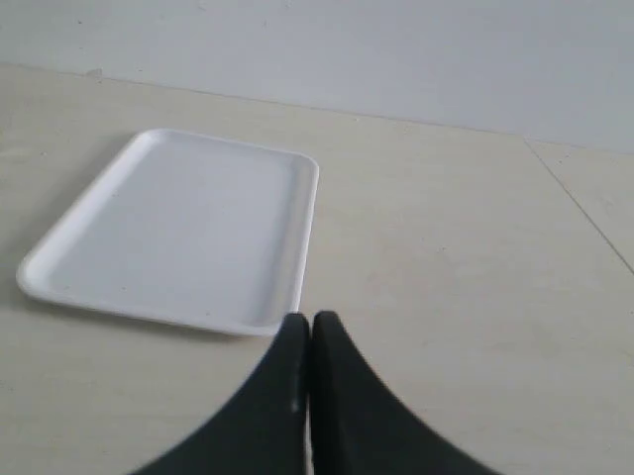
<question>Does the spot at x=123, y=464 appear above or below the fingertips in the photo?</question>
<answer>Below.</answer>
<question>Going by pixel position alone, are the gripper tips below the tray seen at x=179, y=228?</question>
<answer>Yes.</answer>
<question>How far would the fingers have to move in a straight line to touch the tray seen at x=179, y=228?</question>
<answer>About 12.5 in.</answer>
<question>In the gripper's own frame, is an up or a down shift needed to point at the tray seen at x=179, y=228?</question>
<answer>Down.</answer>
